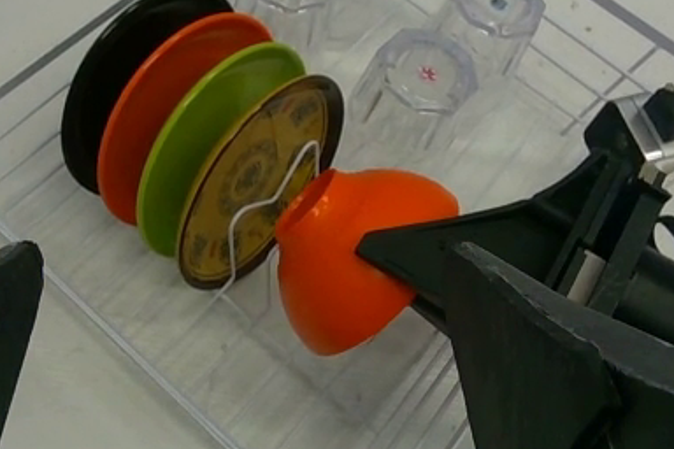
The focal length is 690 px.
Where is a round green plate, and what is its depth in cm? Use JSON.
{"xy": [255, 71], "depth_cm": 40.0}
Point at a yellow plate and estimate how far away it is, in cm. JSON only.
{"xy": [244, 171], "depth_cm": 39.1}
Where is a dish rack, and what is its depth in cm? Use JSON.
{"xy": [350, 434], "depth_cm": 43.4}
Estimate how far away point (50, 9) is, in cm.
54.9
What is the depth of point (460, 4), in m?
0.464
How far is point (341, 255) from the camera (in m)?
0.315
